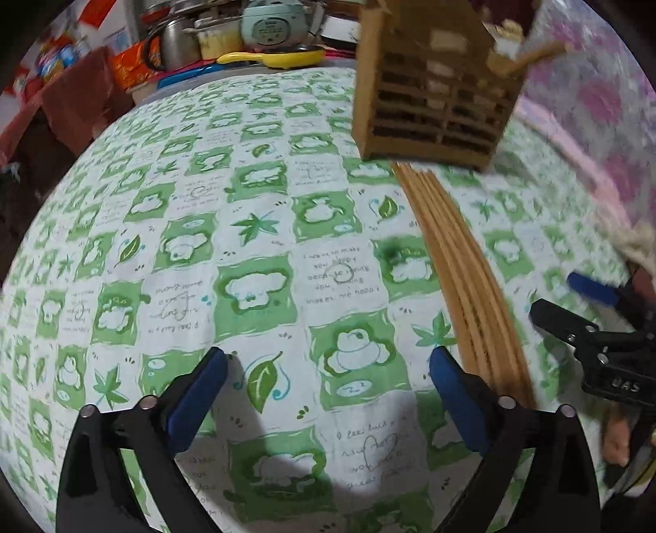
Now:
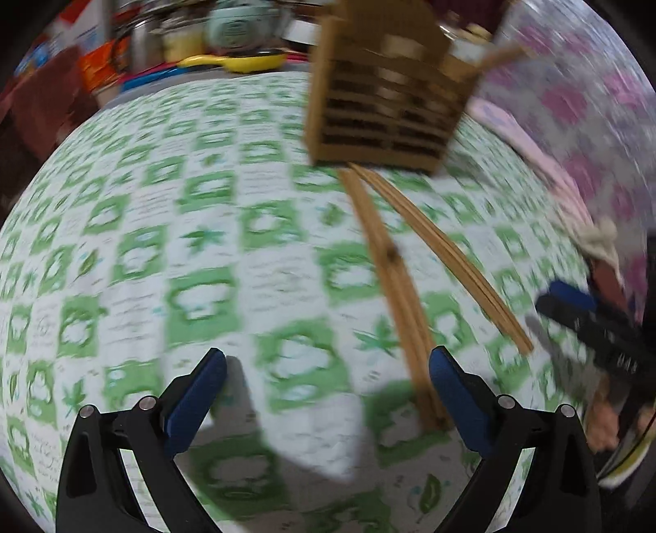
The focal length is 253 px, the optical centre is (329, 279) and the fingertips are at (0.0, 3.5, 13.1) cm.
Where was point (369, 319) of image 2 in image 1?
[428, 314]
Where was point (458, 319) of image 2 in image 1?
[512, 318]
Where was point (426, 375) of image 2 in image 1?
[482, 374]
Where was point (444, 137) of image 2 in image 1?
[493, 133]
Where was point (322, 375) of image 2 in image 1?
[379, 370]
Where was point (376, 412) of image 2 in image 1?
[431, 411]
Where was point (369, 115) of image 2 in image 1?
[419, 109]
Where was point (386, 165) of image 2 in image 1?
[437, 160]
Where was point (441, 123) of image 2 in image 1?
[490, 119]
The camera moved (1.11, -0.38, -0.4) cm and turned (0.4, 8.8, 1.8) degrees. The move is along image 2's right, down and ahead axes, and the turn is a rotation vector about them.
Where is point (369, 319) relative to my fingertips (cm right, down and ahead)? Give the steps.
Match in image 1: (428, 314)
Lens distortion: too large to triangulate
Depth ~ 14.1 cm
Right of the camera = (x - centre x) * depth / focal length = (369 - 329) * 14.1 / 253 = 2.2 cm
Down from the camera = (y - centre y) * depth / focal length = (319 - 279) * 14.1 / 253 = 2.2 cm
From the fingertips = (right, down, depth) - fingertips = (2.2, 2.2, 14.1) - (0.0, 3.5, 13.1) = (2.2, -1.3, 1.0) cm
If I closed now, would that point be between the fingertips? maybe
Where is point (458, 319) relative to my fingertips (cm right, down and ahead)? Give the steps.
Match in image 1: (512, 318)
Lens distortion: too large to triangulate
Depth ~ 15.3 cm
Right of the camera ~ 8.7 cm
Down from the camera ~ 2.7 cm
From the fingertips = (right, down, depth) - fingertips = (8.7, 2.7, 15.3) - (0.0, 3.5, 13.1) = (8.7, -0.8, 2.2) cm
If I closed now, would that point be between the fingertips? no
